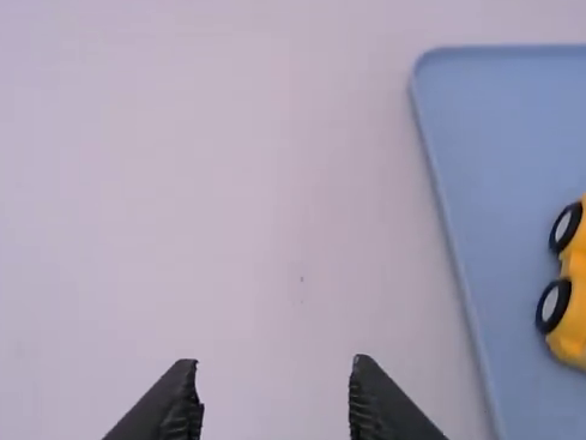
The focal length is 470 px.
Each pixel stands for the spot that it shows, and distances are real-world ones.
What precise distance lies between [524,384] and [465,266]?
0.205 feet

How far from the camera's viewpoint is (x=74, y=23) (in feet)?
1.233

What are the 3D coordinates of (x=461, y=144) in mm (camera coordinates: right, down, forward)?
(107, -48, 303)

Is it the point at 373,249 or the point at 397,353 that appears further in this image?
the point at 373,249

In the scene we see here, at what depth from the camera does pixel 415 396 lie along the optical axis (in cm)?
22.2

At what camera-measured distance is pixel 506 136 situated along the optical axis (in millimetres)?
308

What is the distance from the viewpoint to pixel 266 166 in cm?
29.6

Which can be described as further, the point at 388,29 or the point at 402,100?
the point at 388,29

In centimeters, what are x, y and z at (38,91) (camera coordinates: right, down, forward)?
(-18.5, -9.3, 33.1)

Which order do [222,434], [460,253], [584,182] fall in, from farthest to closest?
[584,182] > [460,253] > [222,434]

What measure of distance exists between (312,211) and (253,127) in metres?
0.077

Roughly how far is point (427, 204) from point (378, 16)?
7.38 inches

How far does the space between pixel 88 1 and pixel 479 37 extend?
32.8cm

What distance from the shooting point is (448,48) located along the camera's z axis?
345 mm

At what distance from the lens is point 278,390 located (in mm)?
222

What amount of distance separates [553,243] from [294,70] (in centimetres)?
20.6

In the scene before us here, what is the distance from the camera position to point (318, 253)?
26.2 cm

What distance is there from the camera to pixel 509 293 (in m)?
0.247

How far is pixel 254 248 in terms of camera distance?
0.863 ft

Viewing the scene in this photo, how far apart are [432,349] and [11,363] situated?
0.207m

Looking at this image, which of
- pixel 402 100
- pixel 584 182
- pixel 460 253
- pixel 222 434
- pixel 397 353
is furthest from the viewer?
pixel 402 100

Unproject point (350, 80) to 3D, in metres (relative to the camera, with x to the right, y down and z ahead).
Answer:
(0.041, -0.100, 0.339)

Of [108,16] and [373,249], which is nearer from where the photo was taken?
[373,249]
